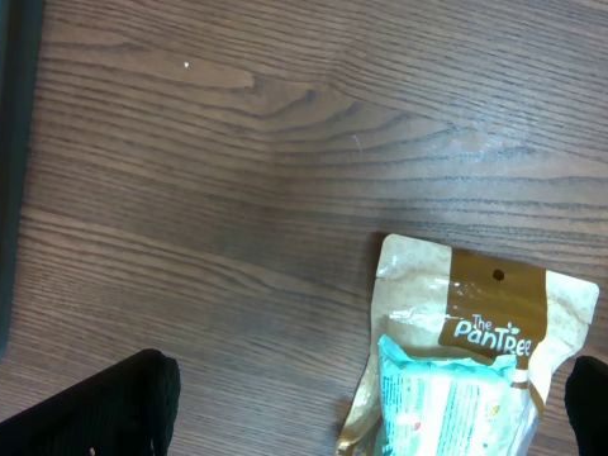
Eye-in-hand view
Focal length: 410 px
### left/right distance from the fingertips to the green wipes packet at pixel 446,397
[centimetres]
right by 4.5

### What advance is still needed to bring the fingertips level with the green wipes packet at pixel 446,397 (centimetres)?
9.4

